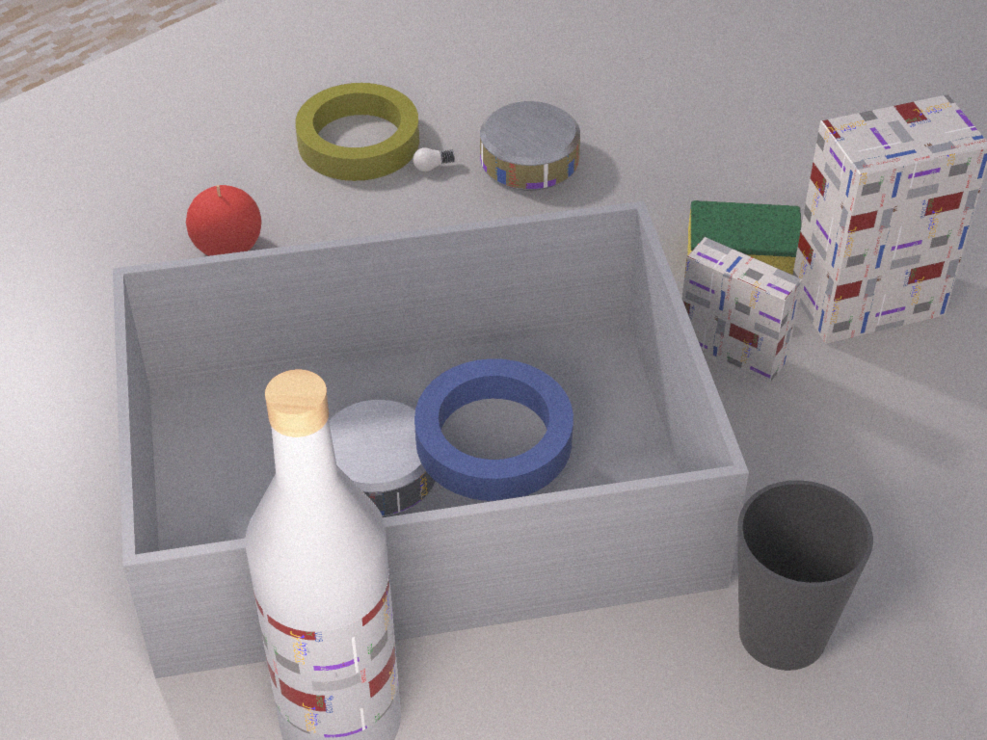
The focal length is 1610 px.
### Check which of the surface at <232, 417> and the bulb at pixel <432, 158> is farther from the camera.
the bulb at pixel <432, 158>

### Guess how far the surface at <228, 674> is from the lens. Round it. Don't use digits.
one hundred three centimetres

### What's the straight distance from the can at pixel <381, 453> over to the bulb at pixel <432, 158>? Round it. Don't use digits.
thirty-five centimetres

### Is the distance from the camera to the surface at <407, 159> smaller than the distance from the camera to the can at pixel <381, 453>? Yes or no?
no

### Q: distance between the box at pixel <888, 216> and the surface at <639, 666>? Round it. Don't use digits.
thirty-seven centimetres

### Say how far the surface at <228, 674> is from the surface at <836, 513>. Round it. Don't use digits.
forty centimetres

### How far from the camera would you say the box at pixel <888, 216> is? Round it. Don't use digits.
one hundred fifteen centimetres

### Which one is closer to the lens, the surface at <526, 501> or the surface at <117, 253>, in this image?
the surface at <526, 501>

